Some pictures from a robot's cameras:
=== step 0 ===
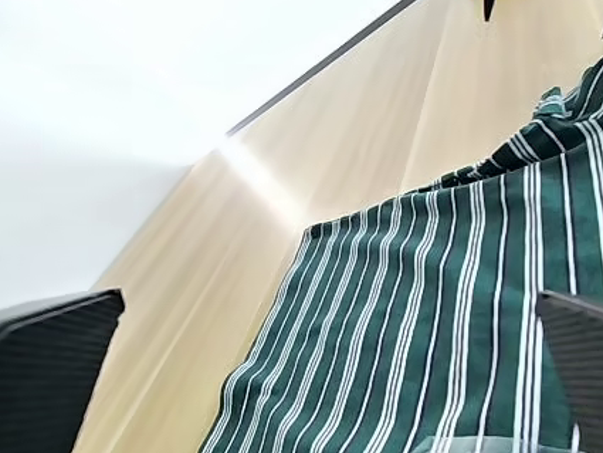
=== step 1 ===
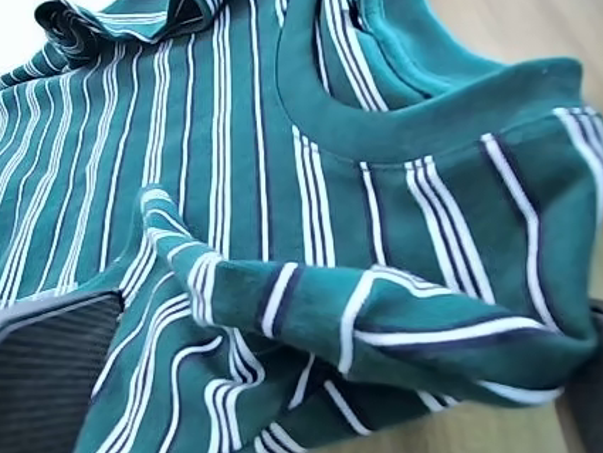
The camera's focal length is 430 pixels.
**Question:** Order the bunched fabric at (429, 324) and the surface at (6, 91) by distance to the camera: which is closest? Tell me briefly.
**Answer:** The bunched fabric at (429, 324) is in front.

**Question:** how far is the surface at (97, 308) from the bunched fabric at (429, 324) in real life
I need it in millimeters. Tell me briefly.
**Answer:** Somewhere around 62 mm.

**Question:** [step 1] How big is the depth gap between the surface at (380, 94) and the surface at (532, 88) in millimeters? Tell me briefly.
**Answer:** I'd say 48 mm.

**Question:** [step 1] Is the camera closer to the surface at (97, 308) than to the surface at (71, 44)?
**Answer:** Yes.

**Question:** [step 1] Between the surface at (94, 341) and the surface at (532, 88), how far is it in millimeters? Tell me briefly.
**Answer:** About 101 mm apart.

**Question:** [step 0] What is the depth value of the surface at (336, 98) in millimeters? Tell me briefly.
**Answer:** It's roughly 634 mm from the lens.

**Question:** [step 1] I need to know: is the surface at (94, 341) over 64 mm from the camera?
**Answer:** Yes.

